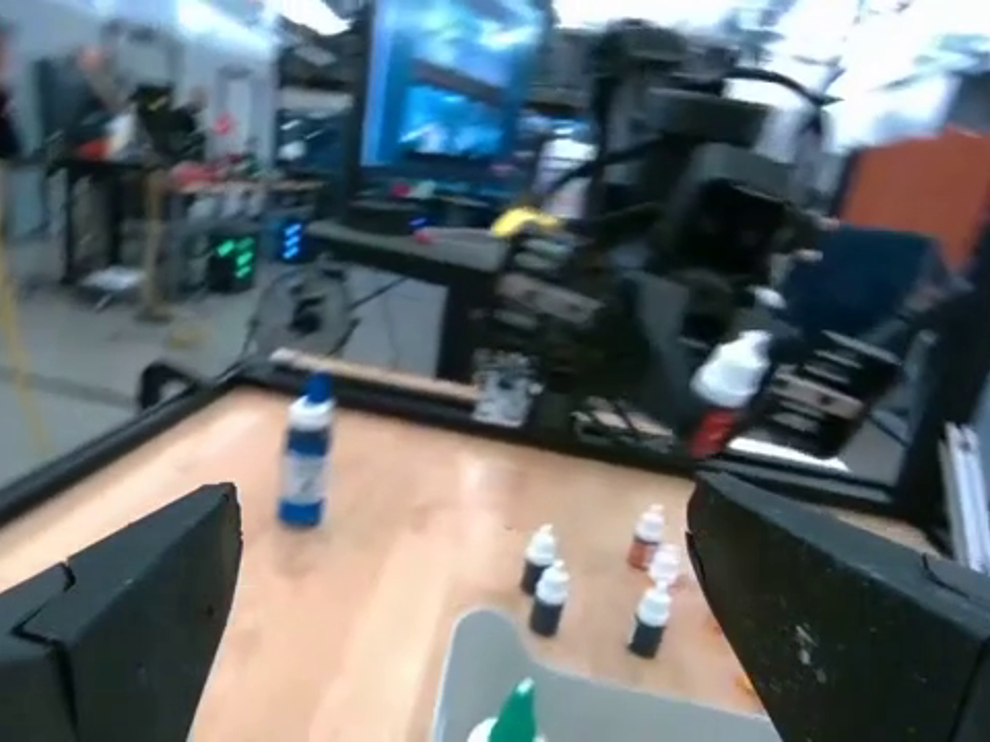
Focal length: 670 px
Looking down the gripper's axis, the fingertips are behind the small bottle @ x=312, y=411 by 0.330 meters.
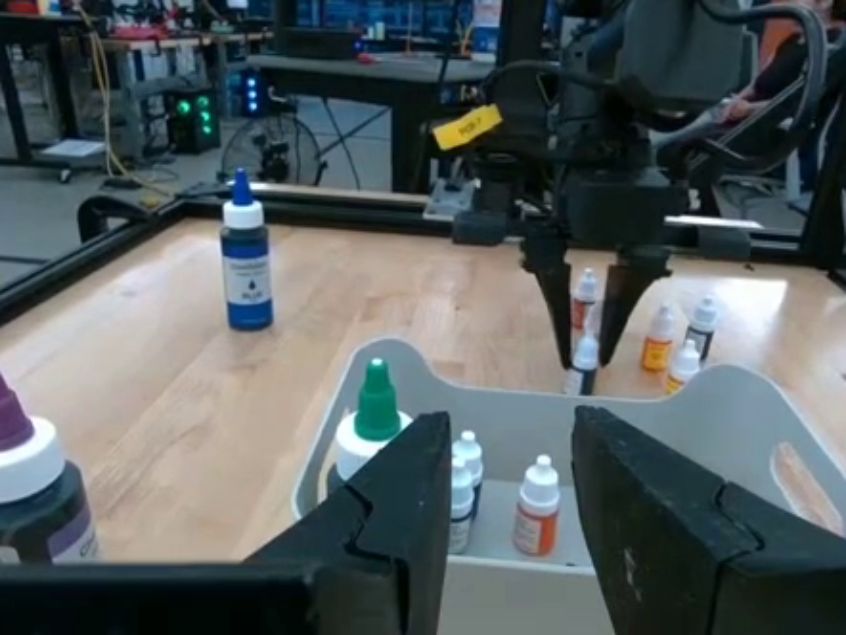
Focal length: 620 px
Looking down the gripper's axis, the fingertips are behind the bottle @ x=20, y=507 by 0.057 meters.
